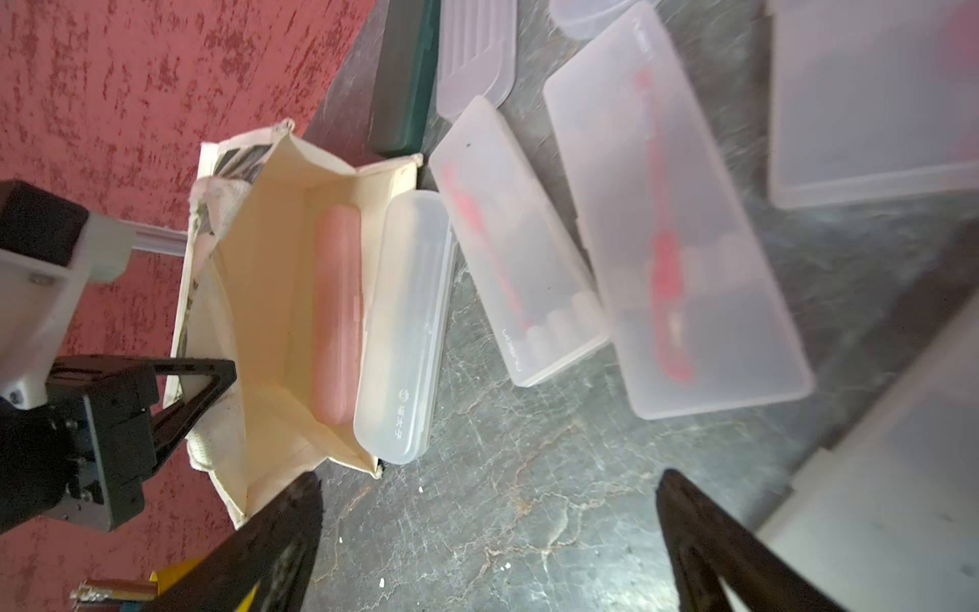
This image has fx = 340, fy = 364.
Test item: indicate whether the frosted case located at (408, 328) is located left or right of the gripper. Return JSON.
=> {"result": "left"}
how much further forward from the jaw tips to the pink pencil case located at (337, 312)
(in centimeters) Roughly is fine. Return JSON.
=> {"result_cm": 26}
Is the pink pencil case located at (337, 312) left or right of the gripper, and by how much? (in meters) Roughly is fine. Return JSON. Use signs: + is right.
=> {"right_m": -0.16}
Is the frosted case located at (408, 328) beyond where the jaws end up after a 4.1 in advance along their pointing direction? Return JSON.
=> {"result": true}
